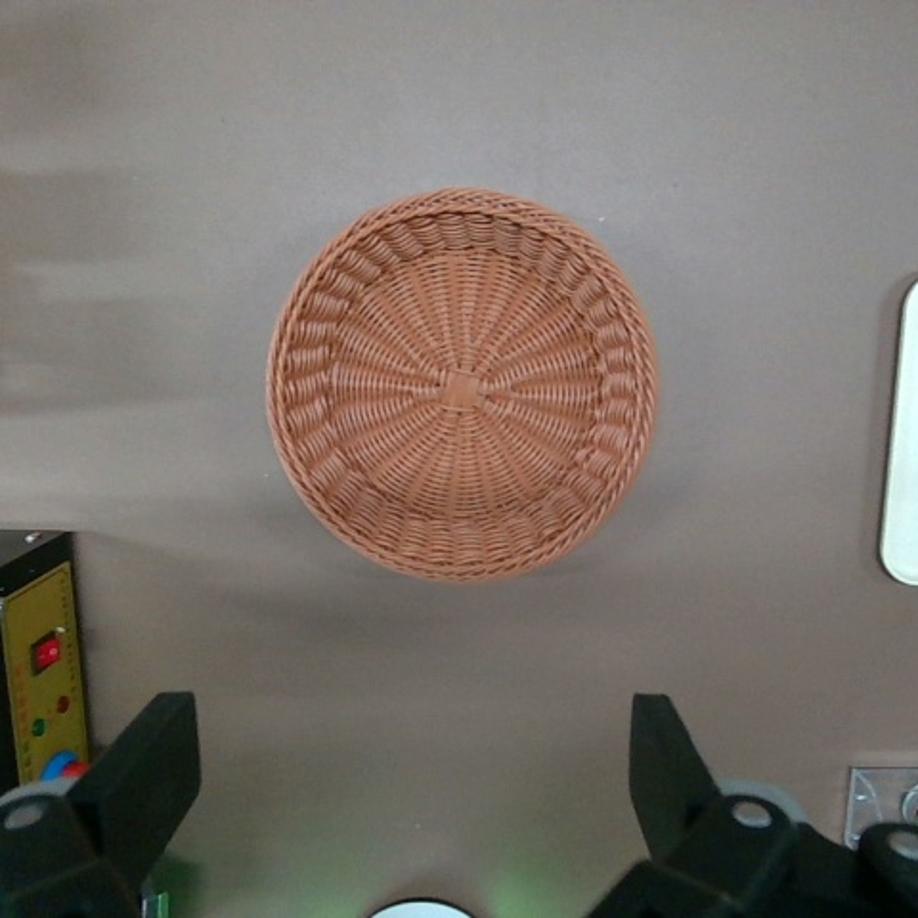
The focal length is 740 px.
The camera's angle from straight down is 11 deg.
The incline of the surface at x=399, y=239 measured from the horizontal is 58 deg.
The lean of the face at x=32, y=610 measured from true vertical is 2 deg.
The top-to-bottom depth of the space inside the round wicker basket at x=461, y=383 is 4.6 cm.
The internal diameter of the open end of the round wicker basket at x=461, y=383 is 27.6 cm.
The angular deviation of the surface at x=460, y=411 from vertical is 89 deg.
